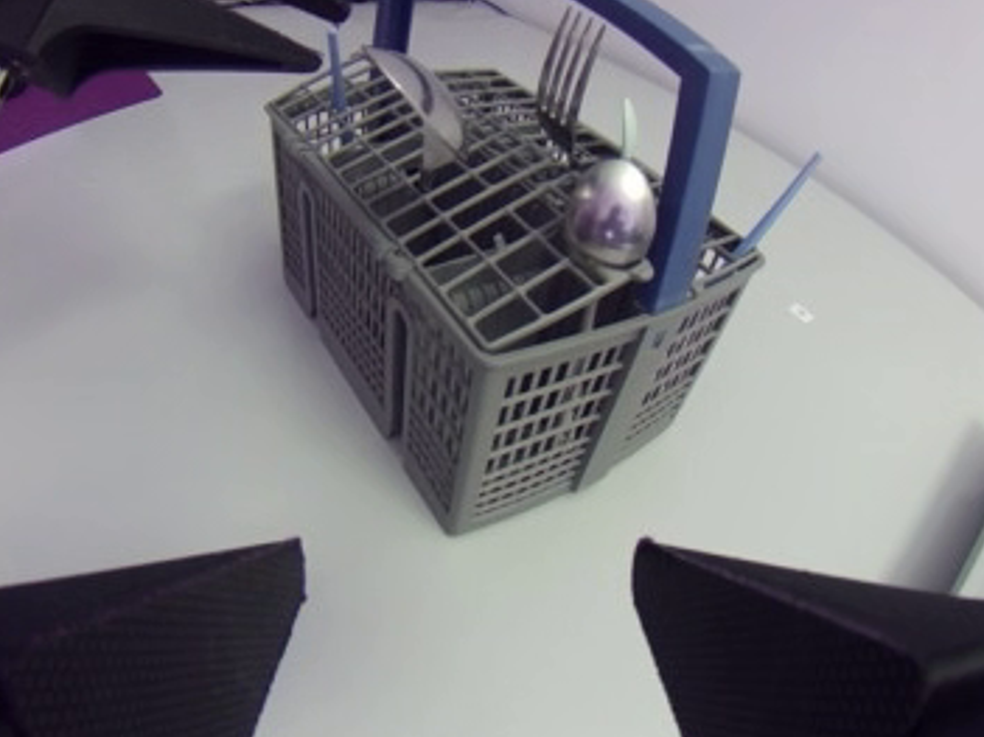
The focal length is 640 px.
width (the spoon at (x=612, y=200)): 1.1 in
